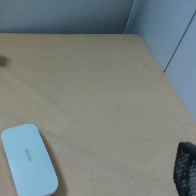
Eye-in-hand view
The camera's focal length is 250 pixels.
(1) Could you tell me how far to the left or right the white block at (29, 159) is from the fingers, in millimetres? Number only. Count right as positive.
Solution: -66
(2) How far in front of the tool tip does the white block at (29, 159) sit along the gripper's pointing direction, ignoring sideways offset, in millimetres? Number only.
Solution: 212
